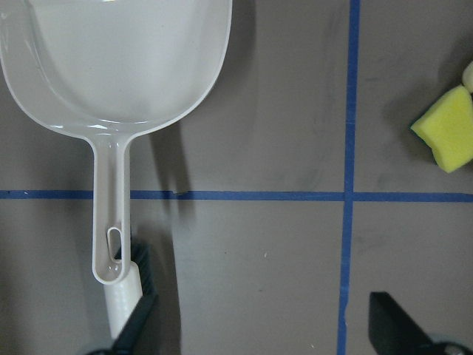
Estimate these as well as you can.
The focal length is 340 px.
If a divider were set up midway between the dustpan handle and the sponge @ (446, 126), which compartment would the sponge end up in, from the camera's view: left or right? Right
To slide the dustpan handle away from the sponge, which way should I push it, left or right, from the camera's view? Left
